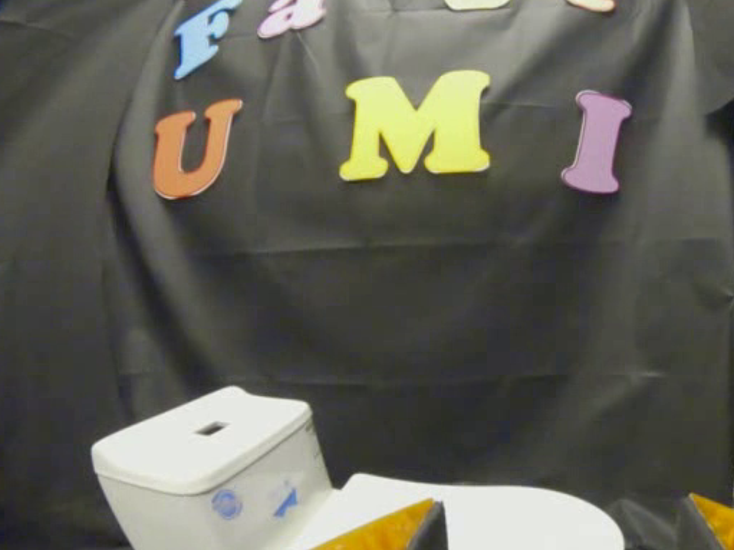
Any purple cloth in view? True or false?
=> false
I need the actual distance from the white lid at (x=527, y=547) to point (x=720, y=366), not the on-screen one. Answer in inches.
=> 27.6 inches
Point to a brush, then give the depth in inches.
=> not in this picture
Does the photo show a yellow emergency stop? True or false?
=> false
